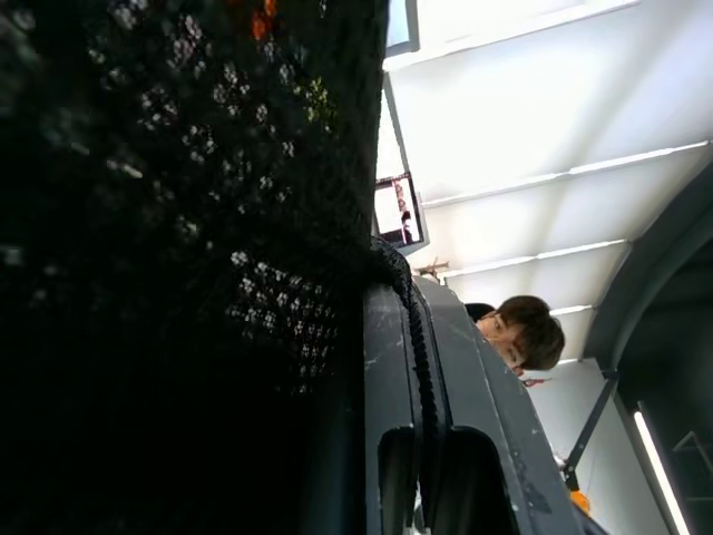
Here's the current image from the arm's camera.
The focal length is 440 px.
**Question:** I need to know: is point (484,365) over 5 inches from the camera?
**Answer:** No.

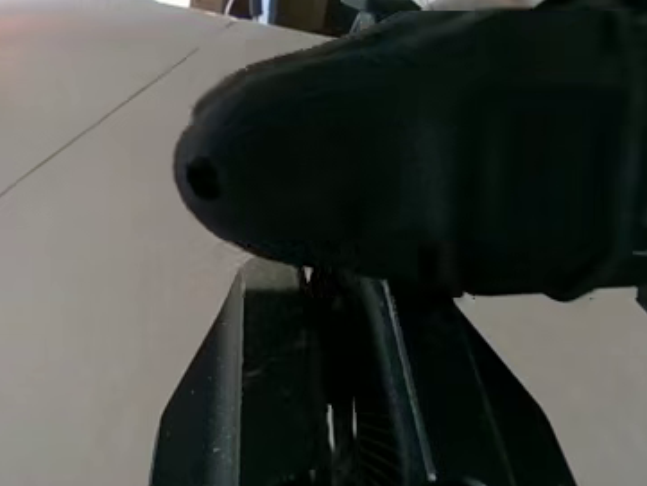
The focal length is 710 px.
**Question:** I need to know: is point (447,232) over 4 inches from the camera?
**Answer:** No.

